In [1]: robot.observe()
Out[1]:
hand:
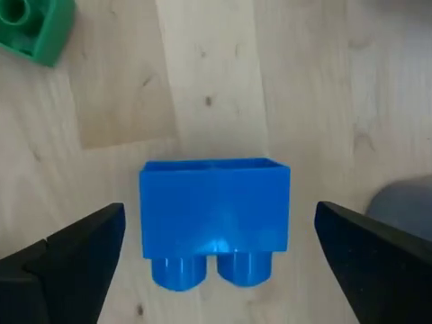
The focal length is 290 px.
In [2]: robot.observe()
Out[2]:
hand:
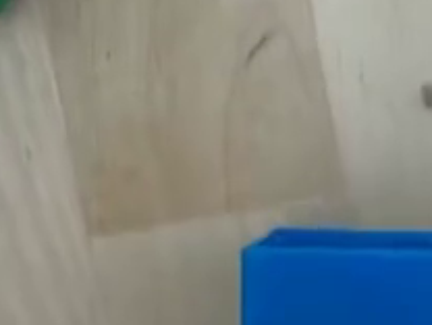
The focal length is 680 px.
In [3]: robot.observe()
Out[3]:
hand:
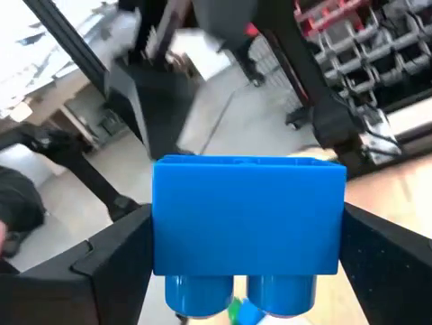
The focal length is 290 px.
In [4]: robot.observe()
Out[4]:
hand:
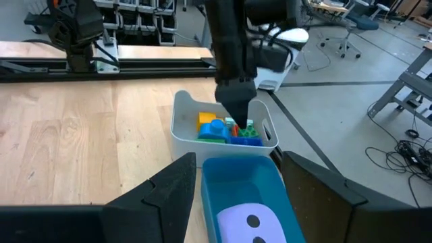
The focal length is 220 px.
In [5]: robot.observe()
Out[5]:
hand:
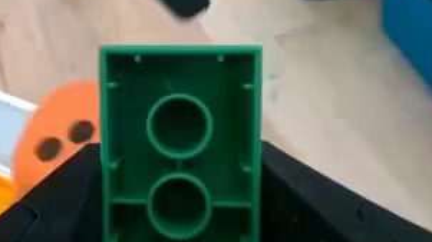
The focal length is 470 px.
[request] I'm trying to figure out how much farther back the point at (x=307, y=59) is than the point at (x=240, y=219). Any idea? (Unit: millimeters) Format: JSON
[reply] {"estimate_mm": 305}
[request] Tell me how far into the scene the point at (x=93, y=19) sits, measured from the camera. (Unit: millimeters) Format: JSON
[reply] {"estimate_mm": 445}
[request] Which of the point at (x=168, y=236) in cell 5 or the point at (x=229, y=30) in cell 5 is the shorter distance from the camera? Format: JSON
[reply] {"estimate": "point at (x=168, y=236) in cell 5"}
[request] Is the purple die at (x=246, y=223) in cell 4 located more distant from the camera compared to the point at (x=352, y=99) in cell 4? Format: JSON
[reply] {"estimate": false}
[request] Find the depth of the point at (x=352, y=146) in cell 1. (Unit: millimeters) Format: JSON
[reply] {"estimate_mm": 162}
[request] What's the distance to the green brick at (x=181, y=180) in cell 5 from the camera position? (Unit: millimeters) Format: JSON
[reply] {"estimate_mm": 91}
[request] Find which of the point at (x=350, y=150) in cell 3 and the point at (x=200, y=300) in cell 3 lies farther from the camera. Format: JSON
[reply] {"estimate": "point at (x=350, y=150) in cell 3"}
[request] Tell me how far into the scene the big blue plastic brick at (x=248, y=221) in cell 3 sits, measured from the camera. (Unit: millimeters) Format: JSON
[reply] {"estimate_mm": 93}
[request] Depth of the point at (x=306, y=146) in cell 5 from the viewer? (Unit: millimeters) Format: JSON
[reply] {"estimate_mm": 350}
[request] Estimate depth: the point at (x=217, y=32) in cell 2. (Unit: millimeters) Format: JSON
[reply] {"estimate_mm": 129}
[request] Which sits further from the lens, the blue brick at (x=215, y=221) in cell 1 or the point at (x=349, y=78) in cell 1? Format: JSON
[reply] {"estimate": "point at (x=349, y=78) in cell 1"}
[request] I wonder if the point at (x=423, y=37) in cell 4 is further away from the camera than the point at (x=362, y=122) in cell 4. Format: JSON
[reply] {"estimate": true}
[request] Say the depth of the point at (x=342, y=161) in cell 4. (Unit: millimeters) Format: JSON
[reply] {"estimate_mm": 1774}
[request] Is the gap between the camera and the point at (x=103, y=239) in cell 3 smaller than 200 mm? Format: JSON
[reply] {"estimate": true}
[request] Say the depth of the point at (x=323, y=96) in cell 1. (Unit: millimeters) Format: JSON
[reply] {"estimate_mm": 156}
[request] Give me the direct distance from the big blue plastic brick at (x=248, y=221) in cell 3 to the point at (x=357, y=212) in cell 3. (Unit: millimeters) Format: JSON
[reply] {"estimate_mm": 35}
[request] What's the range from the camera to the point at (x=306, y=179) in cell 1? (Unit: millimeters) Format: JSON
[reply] {"estimate_mm": 160}
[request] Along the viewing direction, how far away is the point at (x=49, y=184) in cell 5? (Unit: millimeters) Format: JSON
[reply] {"estimate_mm": 78}
